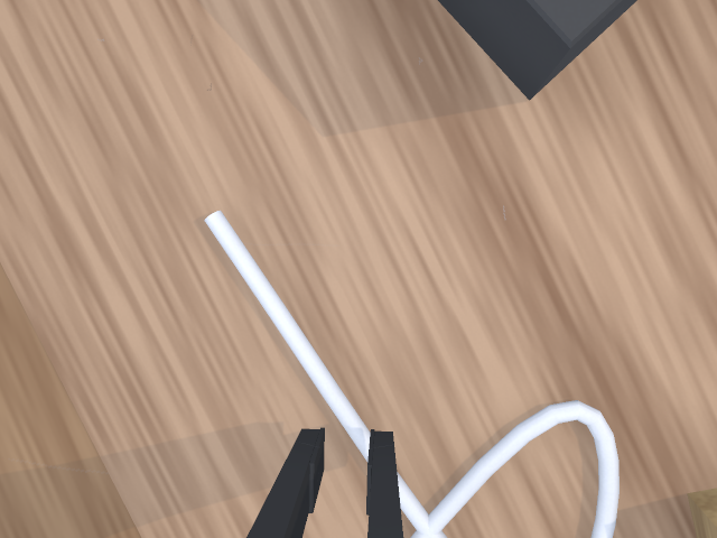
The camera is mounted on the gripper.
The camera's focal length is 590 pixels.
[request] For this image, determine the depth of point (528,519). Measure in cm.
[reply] 17.6 cm
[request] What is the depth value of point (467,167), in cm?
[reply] 16.9 cm
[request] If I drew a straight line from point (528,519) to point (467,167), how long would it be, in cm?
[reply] 10.6 cm
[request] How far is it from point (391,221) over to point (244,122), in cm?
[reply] 5.2 cm
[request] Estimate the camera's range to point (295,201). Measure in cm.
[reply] 17.7 cm
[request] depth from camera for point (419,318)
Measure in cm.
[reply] 17.5 cm
